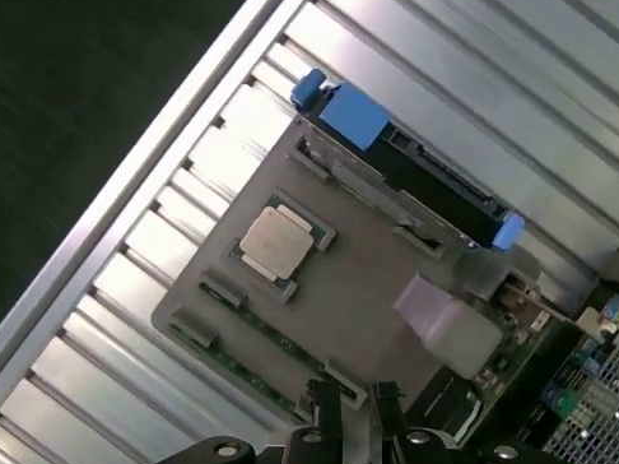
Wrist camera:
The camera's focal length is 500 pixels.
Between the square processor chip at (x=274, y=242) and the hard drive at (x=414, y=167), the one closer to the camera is the hard drive.
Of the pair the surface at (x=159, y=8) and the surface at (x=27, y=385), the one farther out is the surface at (x=159, y=8).
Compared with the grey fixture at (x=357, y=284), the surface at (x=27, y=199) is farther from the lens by 87 centimeters.
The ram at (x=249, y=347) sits 37 centimeters from the camera.
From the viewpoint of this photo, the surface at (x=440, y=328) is 24 centimeters away.
